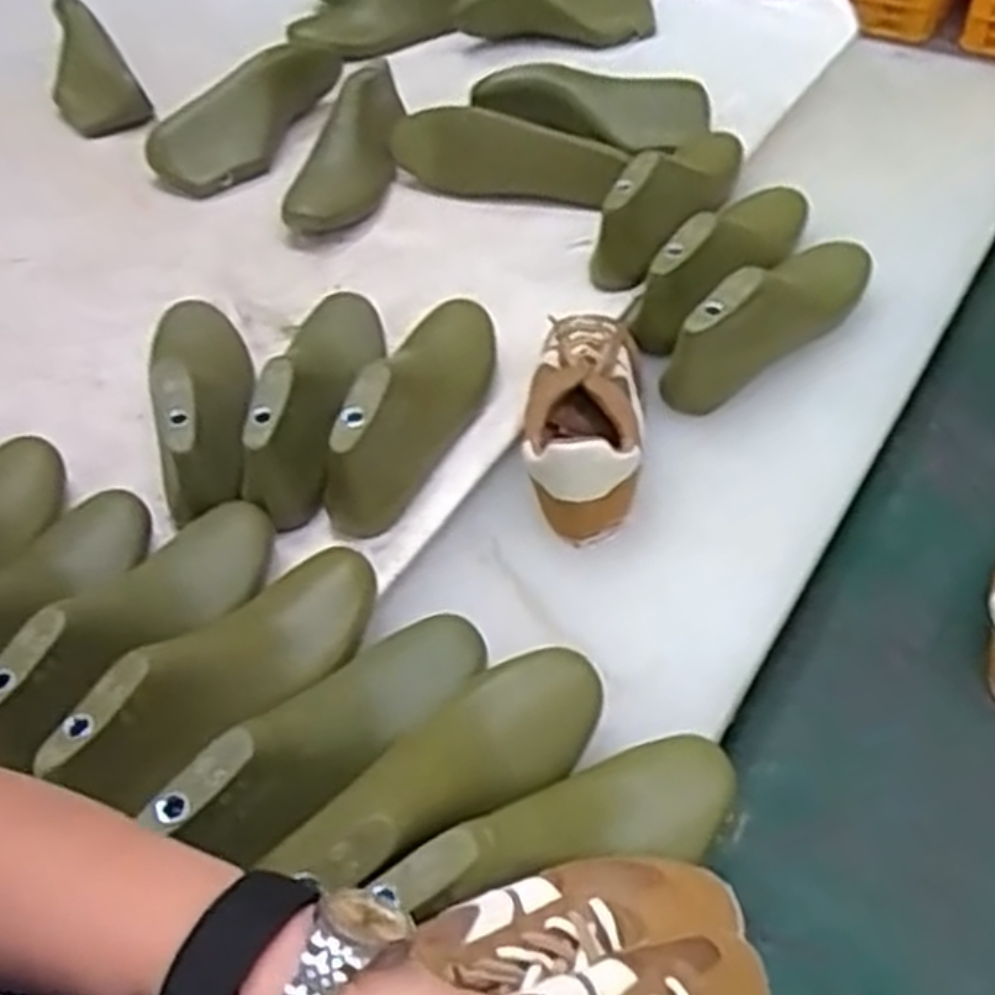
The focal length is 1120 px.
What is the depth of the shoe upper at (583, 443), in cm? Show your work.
Opposite edges: (586, 314), (577, 544)
Actual span ≈ 16.7 cm
Span in pixels = √((586 − 577)² + (544 − 314)²) = 230 px
Depth = focal length × actual span ÷ span in pixels = 1120 × 16.7 ÷ 230 = 81.3 cm
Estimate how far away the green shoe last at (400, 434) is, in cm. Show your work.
Opposite edges: (484, 309), (328, 515)
Actual span ≈ 19.1 cm
Span in pixels = √((484 − 328)² + (515 − 309)²) = 258 px
Depth = focal length × actual span ÷ span in pixels = 1120 × 19.1 ÷ 258 = 82.9 cm
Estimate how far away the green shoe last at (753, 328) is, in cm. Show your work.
Opposite edges: (659, 387), (865, 247)
Actual span ≈ 19.8 cm
Span in pixels = √((865 − 659)² + (387 − 247)²) = 249 px
Depth = focal length × actual span ÷ span in pixels = 1120 × 19.8 ÷ 249 = 89.1 cm
